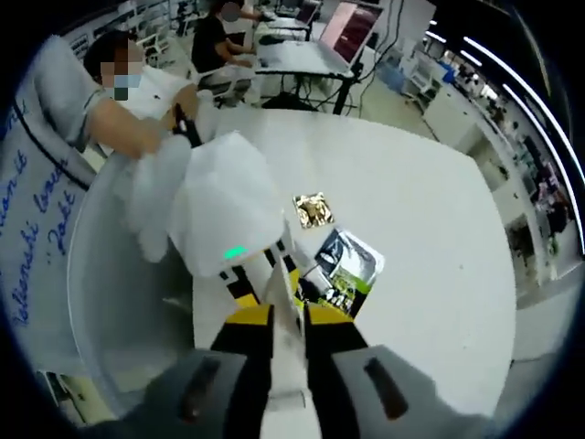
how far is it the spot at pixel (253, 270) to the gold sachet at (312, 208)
~6 in
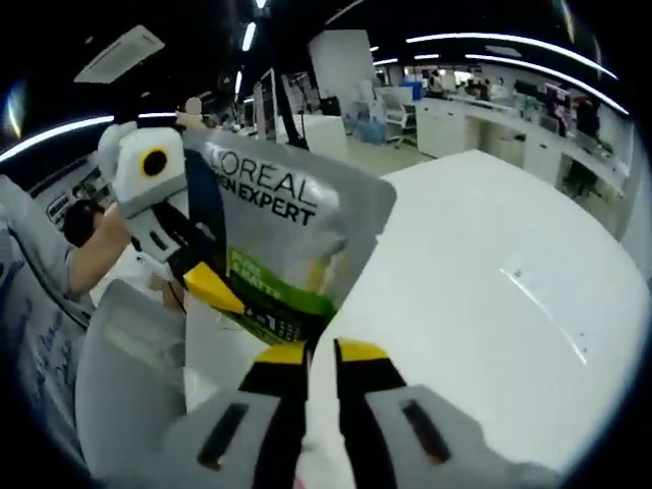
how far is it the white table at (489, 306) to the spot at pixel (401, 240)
~8 in
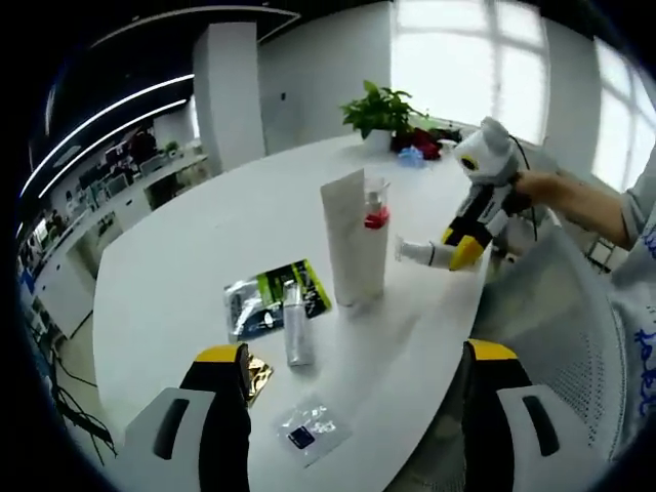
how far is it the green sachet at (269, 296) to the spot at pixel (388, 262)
~8 in
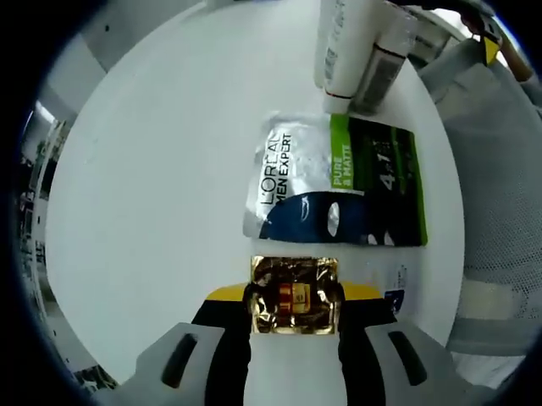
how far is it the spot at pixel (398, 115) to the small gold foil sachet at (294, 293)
~8 in
